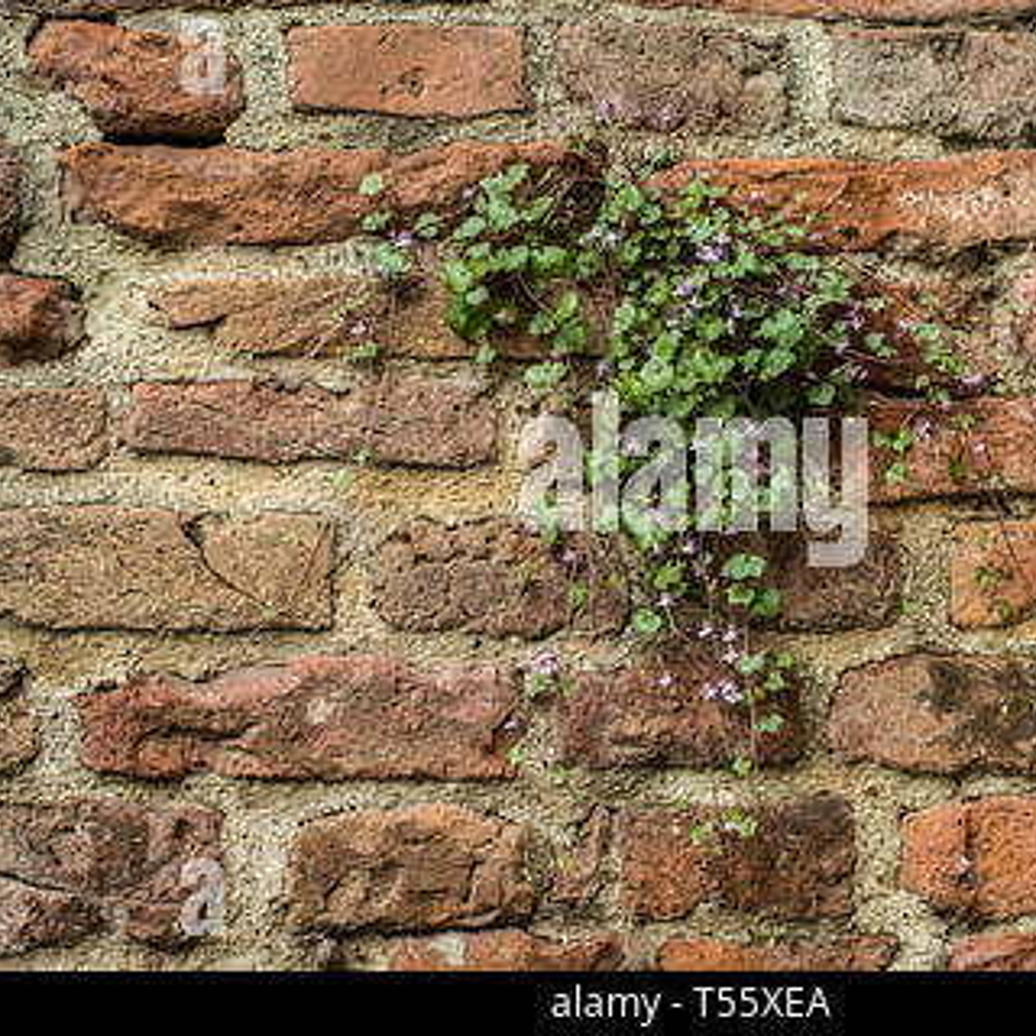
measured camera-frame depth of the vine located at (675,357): 87.5 cm.
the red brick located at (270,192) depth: 89.5 cm.
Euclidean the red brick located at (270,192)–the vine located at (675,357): 22.7 cm.
